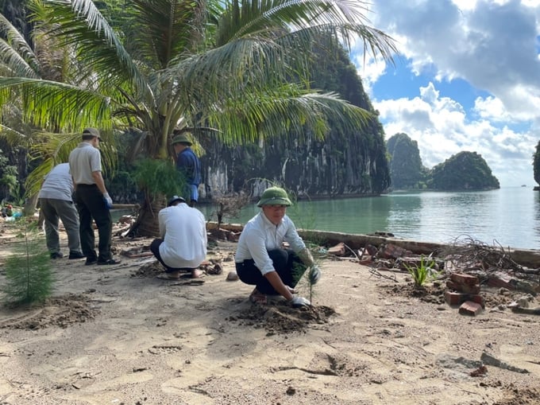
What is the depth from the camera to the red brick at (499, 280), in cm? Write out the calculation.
Edges: (488, 282), (513, 287)
Physical size across the view ≈ 24.4 cm
Size in pixels = √((513 - 488)² + (287 - 282)²) = 25 px
Focal length ≈ 430 px
Distance = focal length × physical size / size in pixels = 430 × 24.4 / 25 = 419.7 cm
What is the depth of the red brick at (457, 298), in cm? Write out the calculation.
Edges: (444, 295), (467, 298)
Physical size across the view ≈ 18.2 cm
Size in pixels = √((467 - 444)² + (298 - 295)²) = 23 px
Distance = focal length × physical size / size in pixels = 430 × 18.2 / 23 = 340.3 cm
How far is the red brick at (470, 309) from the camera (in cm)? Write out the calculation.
Edges: (459, 306), (482, 310)
Physical size across the view ≈ 16.9 cm
Size in pixels = √((482 - 459)² + (310 - 306)²) = 23 px
Distance = focal length × physical size / size in pixels = 430 × 16.9 / 23 = 316.0 cm
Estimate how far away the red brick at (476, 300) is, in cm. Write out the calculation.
Edges: (467, 297), (484, 306)
Physical size across the view ≈ 14.8 cm
Size in pixels = √((484 - 467)² + (306 - 297)²) = 19 px
Distance = focal length × physical size / size in pixels = 430 × 14.8 / 19 = 334.9 cm
